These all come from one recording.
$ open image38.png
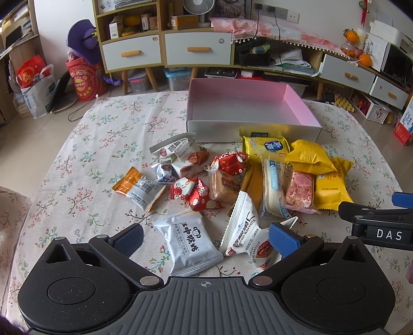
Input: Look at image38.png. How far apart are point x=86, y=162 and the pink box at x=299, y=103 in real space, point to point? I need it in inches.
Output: 18.0
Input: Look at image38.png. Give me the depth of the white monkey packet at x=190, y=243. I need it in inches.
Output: 8.1
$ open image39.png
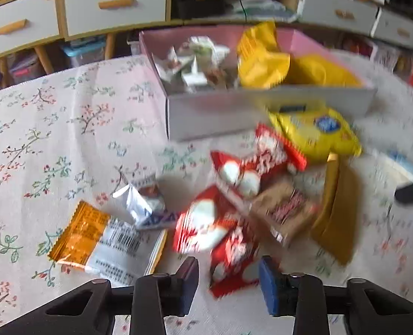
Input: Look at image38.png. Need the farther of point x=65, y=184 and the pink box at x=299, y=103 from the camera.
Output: pink box at x=299, y=103
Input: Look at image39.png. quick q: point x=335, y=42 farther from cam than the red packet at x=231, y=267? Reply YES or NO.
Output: YES.
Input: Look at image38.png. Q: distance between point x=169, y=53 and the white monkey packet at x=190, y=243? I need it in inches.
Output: 40.3
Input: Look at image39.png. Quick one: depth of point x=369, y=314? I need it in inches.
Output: 2.4
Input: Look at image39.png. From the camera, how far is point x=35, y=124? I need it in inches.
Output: 10.5
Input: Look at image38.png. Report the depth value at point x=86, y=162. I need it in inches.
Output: 12.1
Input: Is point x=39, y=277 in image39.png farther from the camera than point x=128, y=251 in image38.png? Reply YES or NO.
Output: YES.
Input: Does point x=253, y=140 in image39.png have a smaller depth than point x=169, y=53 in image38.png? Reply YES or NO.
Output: YES.
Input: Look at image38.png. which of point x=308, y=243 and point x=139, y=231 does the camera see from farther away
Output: point x=139, y=231
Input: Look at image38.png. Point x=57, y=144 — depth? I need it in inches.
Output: 33.1
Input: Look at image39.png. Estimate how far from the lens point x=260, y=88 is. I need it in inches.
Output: 9.2
